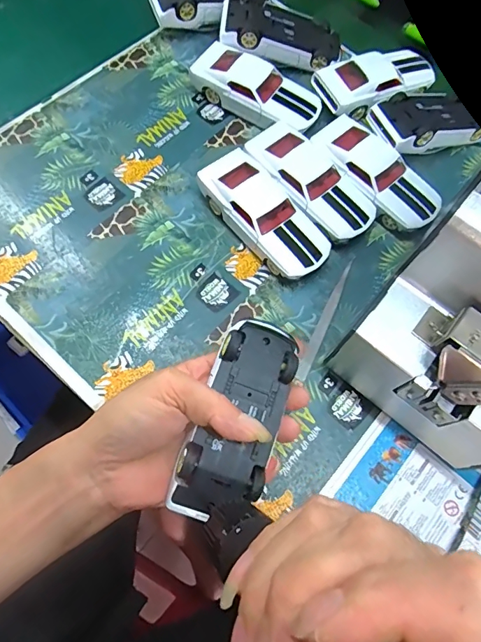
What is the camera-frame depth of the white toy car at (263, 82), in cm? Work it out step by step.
Opposite edges: (195, 60), (315, 120)
Real size across the line of sight ≈ 13.1 cm
Apparent size = √((315 − 195)² + (120 − 60)²) = 134 px
Focal length ≈ 430 px
Distance from the camera = focal length × real size ÷ apparent size = 430 × 13.1 ÷ 134 = 42.0 cm
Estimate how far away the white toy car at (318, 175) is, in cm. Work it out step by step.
Opposite edges: (264, 129), (362, 233)
Real size across the line of sight ≈ 12.8 cm
Apparent size = √((362 − 264)² + (233 − 129)²) = 143 px
Distance from the camera = focal length × real size ÷ apparent size = 430 × 12.8 ÷ 143 = 38.5 cm
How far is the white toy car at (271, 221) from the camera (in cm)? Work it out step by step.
Opposite edges: (212, 162), (316, 270)
Real size across the line of sight ≈ 12.9 cm
Apparent size = √((316 − 212)² + (270 − 162)²) = 150 px
Distance from the camera = focal length × real size ÷ apparent size = 430 × 12.9 ÷ 150 = 37.0 cm
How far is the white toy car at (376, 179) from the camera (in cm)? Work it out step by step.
Opposite edges: (328, 124), (427, 225)
Real size across the line of sight ≈ 12.8 cm
Apparent size = √((427 − 328)² + (225 − 124)²) = 141 px
Distance from the camera = focal length × real size ÷ apparent size = 430 × 12.8 ÷ 141 = 39.0 cm
